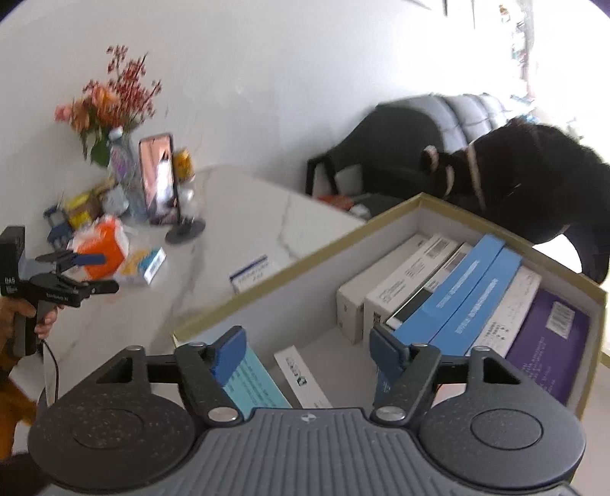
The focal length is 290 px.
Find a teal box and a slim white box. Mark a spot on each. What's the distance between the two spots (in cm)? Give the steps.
Teal box: at (252, 382), depth ~ 19.1 cm
Slim white box: at (301, 374), depth ~ 22.0 cm
Offset across the image ~ 3.5 cm
Depth offset = 22.0 - 19.1 = 2.9 cm
Straight-line distance = sqrt(offset across the image**2 + depth offset**2) = sqrt(3.5**2 + 2.9**2) = 4.5 cm
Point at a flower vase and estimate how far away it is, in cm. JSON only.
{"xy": [111, 99], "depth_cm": 41.3}
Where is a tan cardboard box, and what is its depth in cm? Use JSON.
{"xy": [305, 263], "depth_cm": 24.0}
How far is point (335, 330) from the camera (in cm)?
31.2
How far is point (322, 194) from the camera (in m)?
1.188
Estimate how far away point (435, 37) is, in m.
1.242
